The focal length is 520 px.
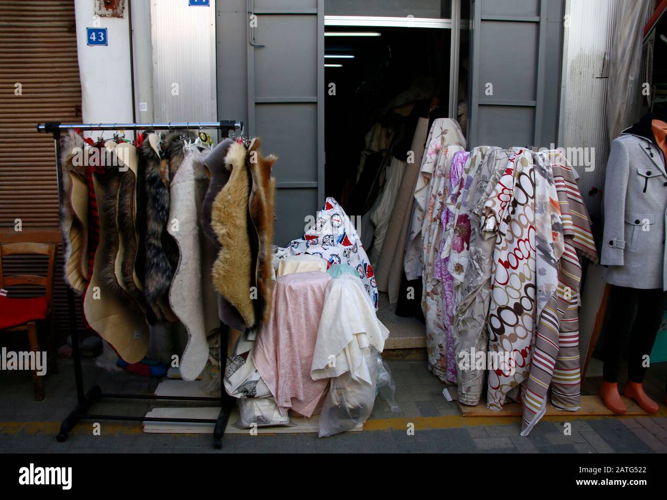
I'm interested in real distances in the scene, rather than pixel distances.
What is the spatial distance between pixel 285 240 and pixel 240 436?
1.77 metres

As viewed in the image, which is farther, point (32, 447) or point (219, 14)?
point (219, 14)

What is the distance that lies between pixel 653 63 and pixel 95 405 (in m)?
5.26

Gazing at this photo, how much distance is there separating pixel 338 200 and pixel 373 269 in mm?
1494

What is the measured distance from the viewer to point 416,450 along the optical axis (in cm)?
333

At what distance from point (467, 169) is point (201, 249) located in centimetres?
218

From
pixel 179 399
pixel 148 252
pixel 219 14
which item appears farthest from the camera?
pixel 219 14

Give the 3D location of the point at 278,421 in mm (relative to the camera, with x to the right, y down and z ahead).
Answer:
(-372, 1149, 3458)

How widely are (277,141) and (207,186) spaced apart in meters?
1.47

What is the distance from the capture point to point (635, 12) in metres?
4.41

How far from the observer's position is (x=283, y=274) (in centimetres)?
378

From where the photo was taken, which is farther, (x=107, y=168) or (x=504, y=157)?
(x=504, y=157)

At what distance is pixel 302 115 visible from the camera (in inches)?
175

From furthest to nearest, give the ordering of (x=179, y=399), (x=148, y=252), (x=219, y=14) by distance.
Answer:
(x=219, y=14) → (x=179, y=399) → (x=148, y=252)

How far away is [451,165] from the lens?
4271mm

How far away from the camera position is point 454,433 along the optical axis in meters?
3.52

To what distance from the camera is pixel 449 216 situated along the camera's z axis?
13.6ft

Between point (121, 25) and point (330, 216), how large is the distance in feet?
7.73

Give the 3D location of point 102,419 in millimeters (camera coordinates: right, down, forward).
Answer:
(-1584, 1163, 3531)

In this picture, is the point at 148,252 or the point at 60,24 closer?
the point at 148,252

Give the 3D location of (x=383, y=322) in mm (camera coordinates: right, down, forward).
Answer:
(460, 670, 4770)

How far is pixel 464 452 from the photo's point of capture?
333 cm

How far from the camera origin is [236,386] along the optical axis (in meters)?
3.40
